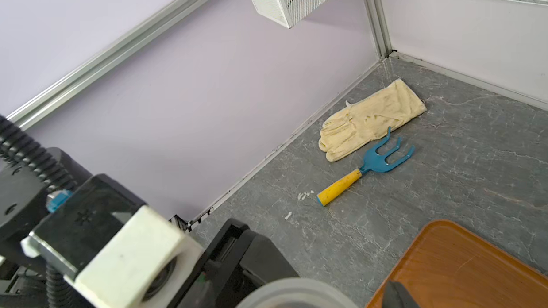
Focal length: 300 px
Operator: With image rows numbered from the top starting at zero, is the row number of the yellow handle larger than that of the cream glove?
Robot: yes
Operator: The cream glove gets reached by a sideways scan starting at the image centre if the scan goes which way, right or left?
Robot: right
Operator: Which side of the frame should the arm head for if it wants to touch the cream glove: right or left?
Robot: right
